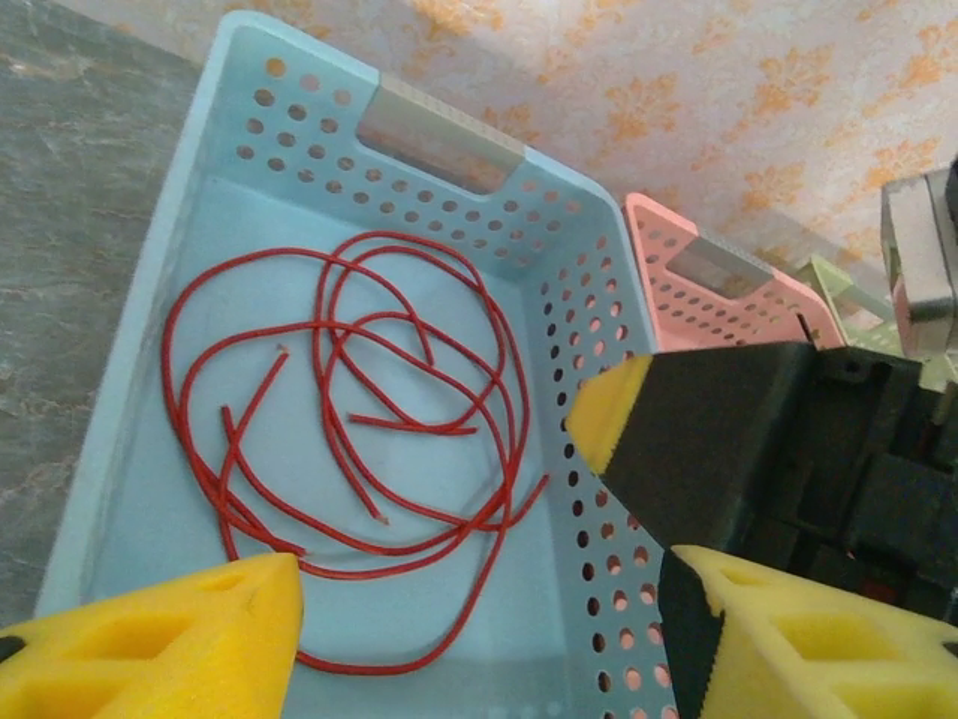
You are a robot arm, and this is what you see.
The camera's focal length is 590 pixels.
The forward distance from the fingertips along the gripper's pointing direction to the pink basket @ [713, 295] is 328 millimetres.
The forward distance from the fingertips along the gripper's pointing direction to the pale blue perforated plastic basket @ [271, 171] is 226 millimetres.
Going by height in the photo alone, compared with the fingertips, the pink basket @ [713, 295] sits higher.
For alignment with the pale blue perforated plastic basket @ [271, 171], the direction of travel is left.
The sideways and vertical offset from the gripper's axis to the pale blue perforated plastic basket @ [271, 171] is 102 millimetres left and 31 millimetres up.
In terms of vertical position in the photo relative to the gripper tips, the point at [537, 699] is further down.
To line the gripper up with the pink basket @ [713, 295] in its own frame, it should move 165 millimetres right and 68 millimetres down.
